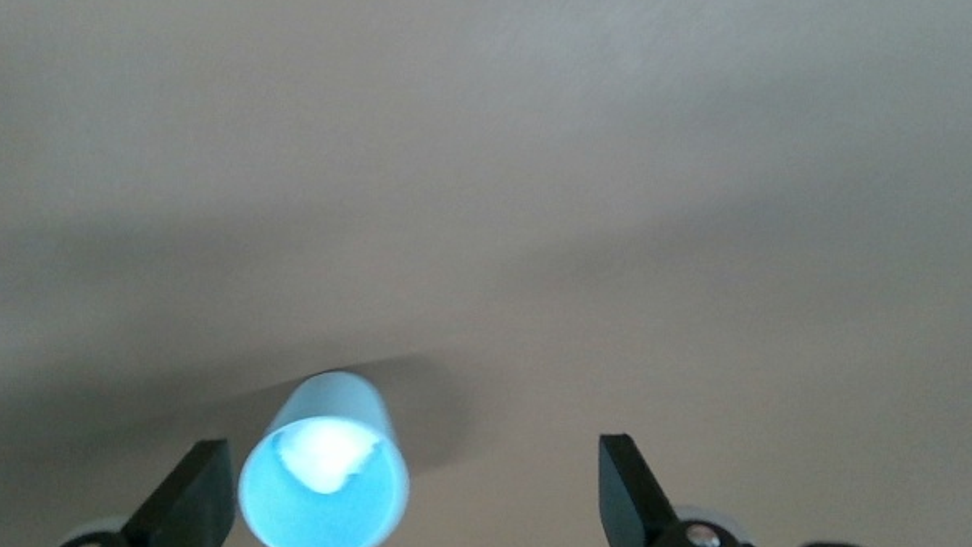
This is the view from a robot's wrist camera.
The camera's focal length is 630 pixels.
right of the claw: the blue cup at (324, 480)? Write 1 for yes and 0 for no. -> 0
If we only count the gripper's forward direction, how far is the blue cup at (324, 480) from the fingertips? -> 17.4 cm
